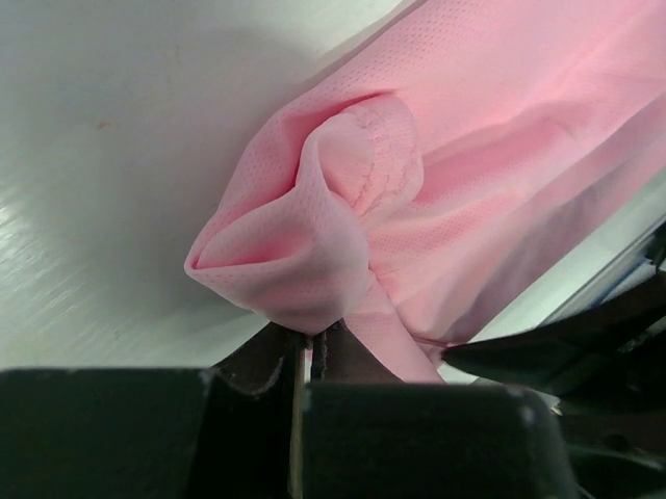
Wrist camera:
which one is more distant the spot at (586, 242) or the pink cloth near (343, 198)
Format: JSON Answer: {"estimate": "spot at (586, 242)"}
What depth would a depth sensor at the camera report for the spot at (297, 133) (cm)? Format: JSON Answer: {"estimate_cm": 11}
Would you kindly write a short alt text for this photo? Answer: A dark gripper pinches a bunched-up piece of pink fabric above a pale, shiny surface.
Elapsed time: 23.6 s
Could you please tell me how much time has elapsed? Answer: The elapsed time is 23.6 s.
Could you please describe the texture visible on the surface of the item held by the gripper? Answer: It has a fine, mesh-like pattern of tiny dimples or holes.
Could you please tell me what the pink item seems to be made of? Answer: It seems to be made of a thin, soft knitted fabric.
